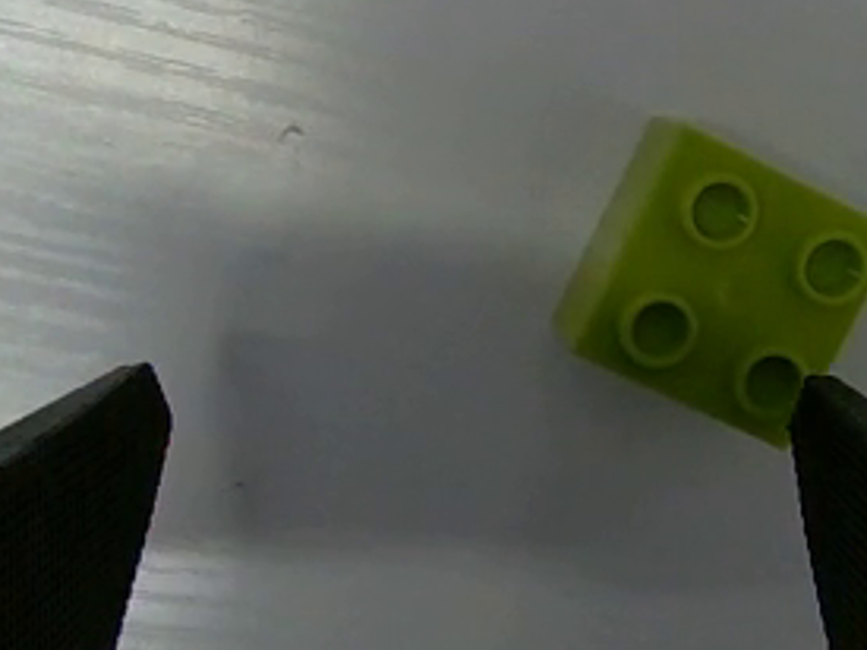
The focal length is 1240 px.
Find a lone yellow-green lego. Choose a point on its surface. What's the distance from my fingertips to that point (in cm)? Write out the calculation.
Where the fingertips would meet: at (472, 391), depth ≈ 14.9 cm
Lone yellow-green lego: at (729, 279), depth ≈ 15.2 cm
Ahead = object depth − fingertip depth = 15.2 − 14.9 = 0.3 cm
Right of the fingertips ≈ 3.1 cm
Down from the fingertips ≈ -1.3 cm
Straight-line distance = √(ahead² + right² + down²) = √(0.3² + 3.1² + (-1.3)²) = 3.4 cm
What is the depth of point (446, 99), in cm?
16.4
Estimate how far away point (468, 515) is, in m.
0.173
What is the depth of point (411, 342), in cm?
16.8
